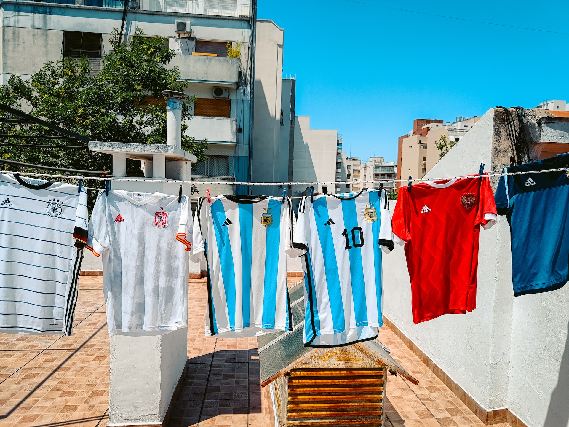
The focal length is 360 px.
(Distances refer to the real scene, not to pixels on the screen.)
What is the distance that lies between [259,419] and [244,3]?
63.4 feet

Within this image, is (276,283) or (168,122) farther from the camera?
(168,122)

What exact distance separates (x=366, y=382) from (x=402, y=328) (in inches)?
160

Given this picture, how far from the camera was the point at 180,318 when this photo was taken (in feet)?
11.9

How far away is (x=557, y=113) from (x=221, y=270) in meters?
5.23

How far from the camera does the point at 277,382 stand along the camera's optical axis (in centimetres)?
452

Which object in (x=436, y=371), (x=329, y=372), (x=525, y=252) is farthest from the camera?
(x=436, y=371)

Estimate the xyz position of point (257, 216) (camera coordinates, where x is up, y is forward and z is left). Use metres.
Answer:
(-0.03, 3.68, 0.27)

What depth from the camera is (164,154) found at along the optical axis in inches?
169

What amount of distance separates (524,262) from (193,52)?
18391 mm

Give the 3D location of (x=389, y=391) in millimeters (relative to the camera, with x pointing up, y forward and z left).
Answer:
(-2733, 5613, -1616)

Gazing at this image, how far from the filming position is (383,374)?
12.6 ft

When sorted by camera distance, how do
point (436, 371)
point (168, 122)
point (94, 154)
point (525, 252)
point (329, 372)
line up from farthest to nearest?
point (94, 154), point (436, 371), point (168, 122), point (329, 372), point (525, 252)

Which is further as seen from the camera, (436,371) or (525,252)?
(436,371)

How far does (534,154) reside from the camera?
15.8ft

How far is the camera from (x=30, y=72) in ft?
54.4

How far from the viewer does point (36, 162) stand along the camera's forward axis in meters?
10.7

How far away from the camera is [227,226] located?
12.0 ft

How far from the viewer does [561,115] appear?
5.11m

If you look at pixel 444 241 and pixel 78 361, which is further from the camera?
pixel 78 361

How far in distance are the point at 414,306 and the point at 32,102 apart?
12920 millimetres

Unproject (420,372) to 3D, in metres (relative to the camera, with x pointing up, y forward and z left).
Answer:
(-2.69, 6.19, -2.30)

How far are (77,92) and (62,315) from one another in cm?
1060
